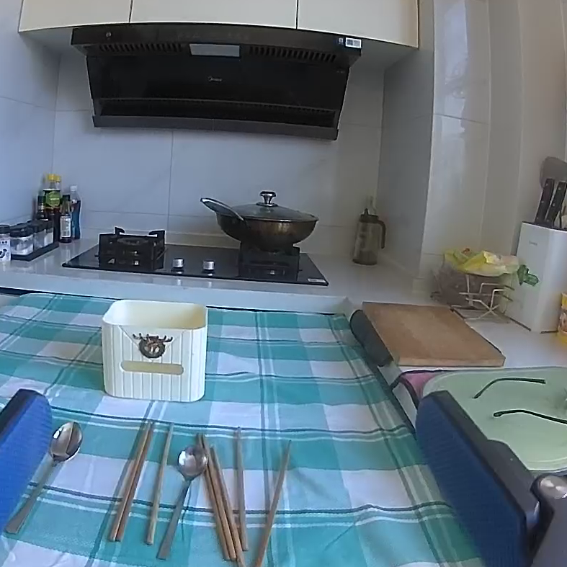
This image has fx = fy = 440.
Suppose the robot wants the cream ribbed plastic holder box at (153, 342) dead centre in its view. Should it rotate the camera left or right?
left
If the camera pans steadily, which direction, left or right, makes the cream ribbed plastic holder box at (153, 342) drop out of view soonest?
right
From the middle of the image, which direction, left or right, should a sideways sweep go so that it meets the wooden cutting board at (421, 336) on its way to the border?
right
